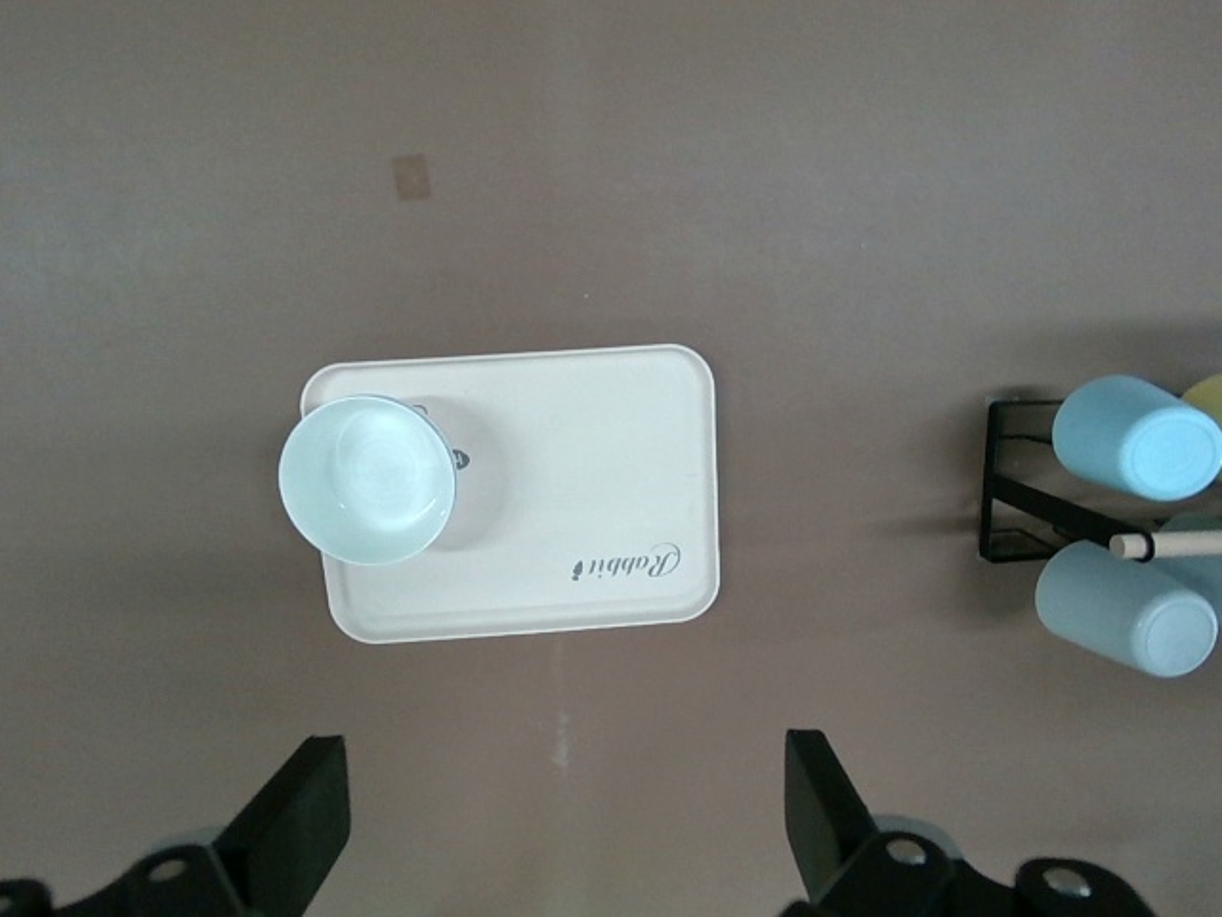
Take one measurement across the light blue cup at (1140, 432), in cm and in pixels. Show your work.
True size: about 6.6 cm
Edge pixels: (1122, 489), (1156, 388)
Size in pixels = sqrt((1156 - 1122)^2 + (489 - 388)^2) = 107 px
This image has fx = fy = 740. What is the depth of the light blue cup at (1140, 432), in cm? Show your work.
Distance from the camera = focal length * true size / size in pixels = 740 * 6.6 / 107 = 45.6 cm
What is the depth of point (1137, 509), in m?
0.60
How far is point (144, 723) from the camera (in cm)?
59.6
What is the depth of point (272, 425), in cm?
55.3
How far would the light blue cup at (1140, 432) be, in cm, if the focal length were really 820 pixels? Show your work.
Distance from the camera = focal length * true size / size in pixels = 820 * 6.6 / 107 = 50.6 cm
